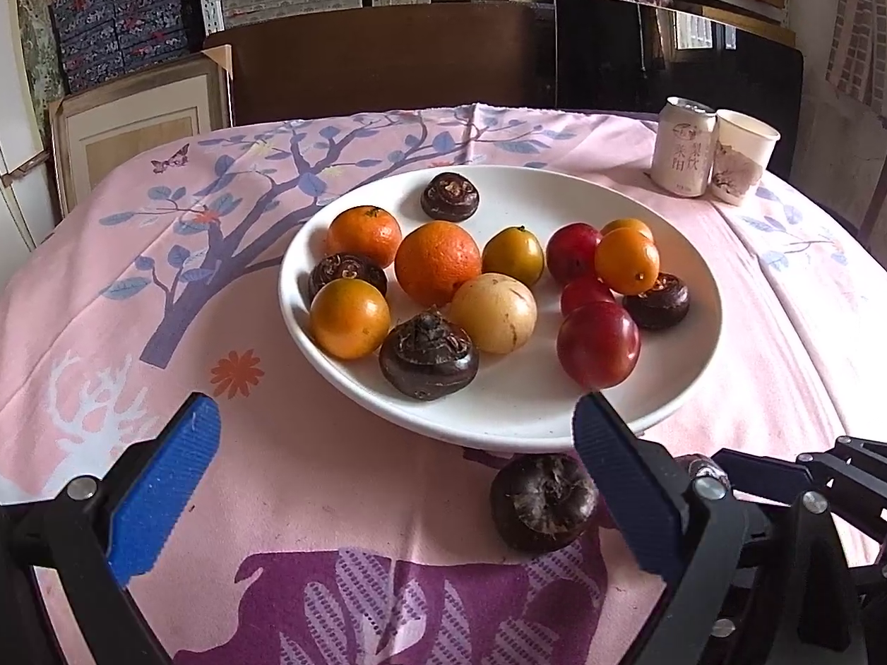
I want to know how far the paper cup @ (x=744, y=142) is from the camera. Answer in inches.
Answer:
11.7 in.
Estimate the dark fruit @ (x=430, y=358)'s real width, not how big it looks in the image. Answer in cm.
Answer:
4.1 cm.
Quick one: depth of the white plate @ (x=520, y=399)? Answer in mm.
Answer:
189 mm.
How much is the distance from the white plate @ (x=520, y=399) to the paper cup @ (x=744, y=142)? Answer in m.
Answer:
0.348 m.
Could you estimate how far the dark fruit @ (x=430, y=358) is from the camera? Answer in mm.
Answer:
181 mm.
